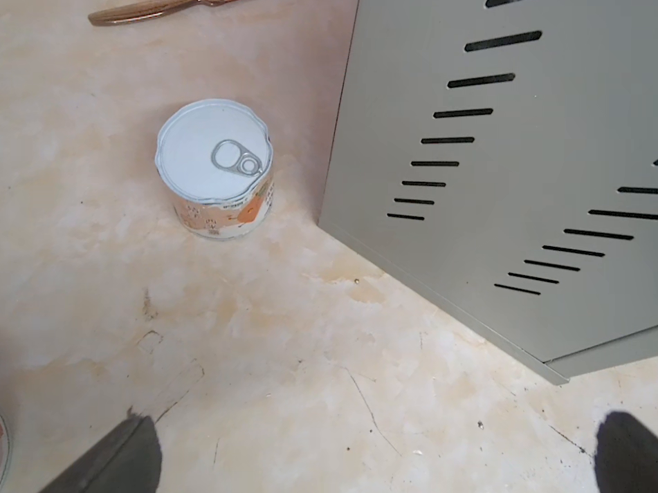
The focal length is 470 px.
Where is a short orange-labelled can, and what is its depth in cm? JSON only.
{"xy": [215, 166], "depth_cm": 30.2}
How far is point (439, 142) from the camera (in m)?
0.215
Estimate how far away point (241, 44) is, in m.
0.426
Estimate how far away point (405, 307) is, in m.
0.344
